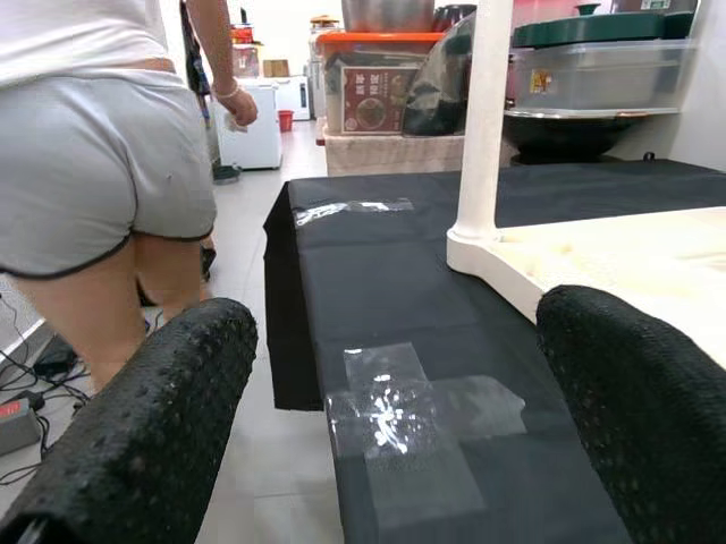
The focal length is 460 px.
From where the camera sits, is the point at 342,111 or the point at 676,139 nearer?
the point at 676,139

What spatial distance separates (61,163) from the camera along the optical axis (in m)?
0.567

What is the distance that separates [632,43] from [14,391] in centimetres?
184.5

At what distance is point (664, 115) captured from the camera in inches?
40.07

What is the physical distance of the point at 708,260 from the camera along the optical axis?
461mm

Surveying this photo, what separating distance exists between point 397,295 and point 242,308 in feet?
1.163

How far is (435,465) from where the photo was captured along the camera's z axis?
0.259 metres

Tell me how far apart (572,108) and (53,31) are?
3.105 feet

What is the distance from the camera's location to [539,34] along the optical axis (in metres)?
1.011

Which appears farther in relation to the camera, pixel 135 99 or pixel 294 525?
pixel 294 525

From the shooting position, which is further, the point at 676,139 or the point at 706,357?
the point at 676,139

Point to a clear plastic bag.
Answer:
(397,408)

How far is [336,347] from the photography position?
14.49 inches

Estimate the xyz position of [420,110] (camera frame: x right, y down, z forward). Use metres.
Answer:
(0.145, -0.454, 1.313)

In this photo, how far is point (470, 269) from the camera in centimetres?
47.2

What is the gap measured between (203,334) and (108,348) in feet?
2.517

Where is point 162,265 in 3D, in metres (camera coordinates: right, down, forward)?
(-0.368, -0.006, 0.816)

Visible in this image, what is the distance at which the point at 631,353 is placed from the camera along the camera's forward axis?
0.234 ft
